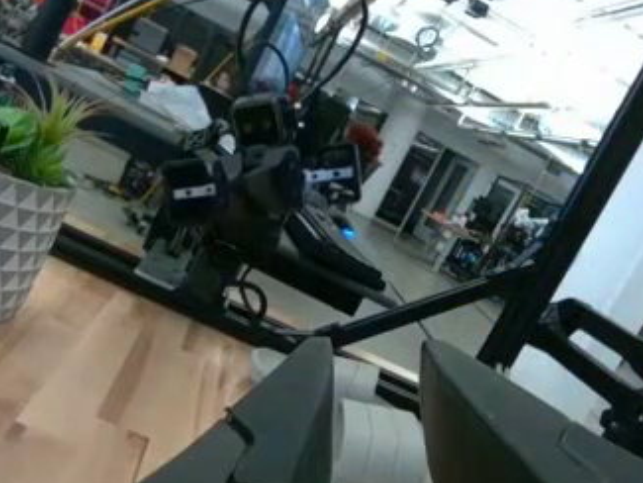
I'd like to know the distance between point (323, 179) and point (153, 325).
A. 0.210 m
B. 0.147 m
A
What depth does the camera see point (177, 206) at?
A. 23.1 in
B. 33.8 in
A
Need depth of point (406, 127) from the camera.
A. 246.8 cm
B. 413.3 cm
B
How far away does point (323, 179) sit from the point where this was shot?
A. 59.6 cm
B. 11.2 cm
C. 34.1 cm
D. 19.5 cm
A
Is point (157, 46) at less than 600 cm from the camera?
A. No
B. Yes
B
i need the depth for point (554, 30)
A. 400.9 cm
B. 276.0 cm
A
